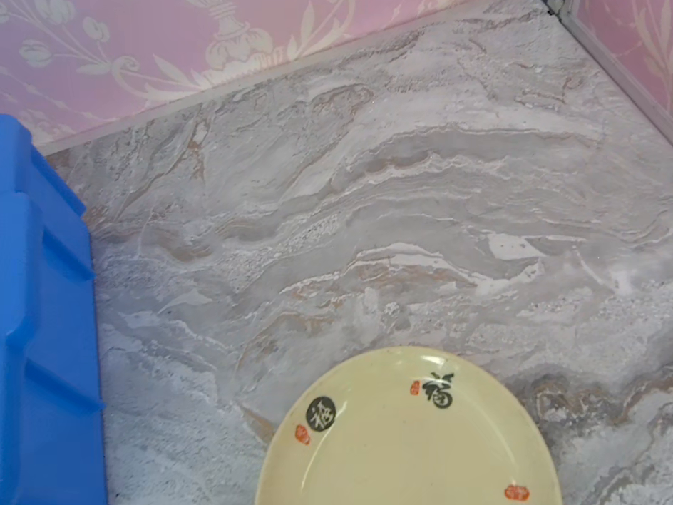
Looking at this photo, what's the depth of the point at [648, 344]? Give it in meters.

The distance from the camera to the point at [648, 344] is 0.263 m.

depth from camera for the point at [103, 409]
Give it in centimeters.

The point at [103, 409] has a depth from the camera of 31.3 cm.

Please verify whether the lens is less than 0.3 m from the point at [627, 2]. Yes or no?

No

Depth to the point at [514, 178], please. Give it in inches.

The distance between the lens and the point at [514, 178] is 13.6 in.

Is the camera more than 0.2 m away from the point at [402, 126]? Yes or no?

Yes

